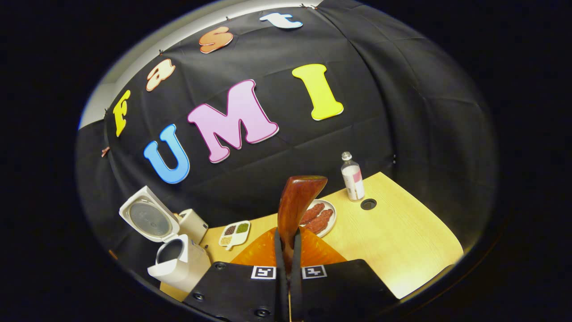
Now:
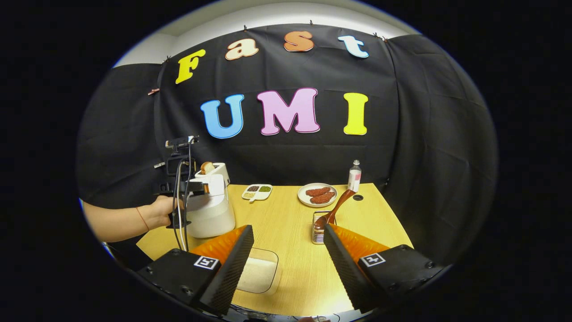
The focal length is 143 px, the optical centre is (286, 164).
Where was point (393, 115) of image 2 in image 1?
[366, 76]
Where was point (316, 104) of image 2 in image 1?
[260, 98]
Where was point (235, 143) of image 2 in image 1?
[193, 183]
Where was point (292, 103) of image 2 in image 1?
[229, 109]
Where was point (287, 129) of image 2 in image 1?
[237, 144]
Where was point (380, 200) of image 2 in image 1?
[404, 196]
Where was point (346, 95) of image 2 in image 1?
[295, 72]
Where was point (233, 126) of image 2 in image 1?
[180, 165]
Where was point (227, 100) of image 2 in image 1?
[162, 137]
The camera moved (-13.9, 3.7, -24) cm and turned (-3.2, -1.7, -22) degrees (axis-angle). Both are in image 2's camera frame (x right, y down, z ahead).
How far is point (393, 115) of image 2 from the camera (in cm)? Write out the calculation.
In image 1: (366, 76)
Lens distortion: too large to triangulate
Depth ≈ 70.9 cm
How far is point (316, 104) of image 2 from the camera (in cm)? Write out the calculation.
In image 1: (260, 98)
Lens distortion: too large to triangulate
Depth ≈ 75.2 cm
